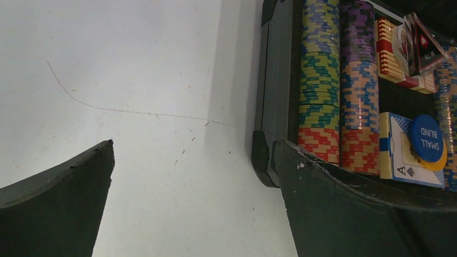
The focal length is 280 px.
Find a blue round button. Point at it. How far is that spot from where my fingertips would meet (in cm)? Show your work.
Where the fingertips would meet: at (193, 148), depth ≈ 14.9 cm
Blue round button: at (425, 134), depth ≈ 27.9 cm
Ahead = object depth - fingertip depth = 27.9 - 14.9 = 13.0 cm
Right of the fingertips ≈ 23.4 cm
Down from the fingertips ≈ 0.3 cm
Straight-line distance = √(ahead² + right² + down²) = √(13.0² + 23.4² + 0.3²) = 26.8 cm
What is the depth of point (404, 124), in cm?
27.6
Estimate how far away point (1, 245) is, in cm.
6.4
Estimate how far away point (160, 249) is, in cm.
22.0
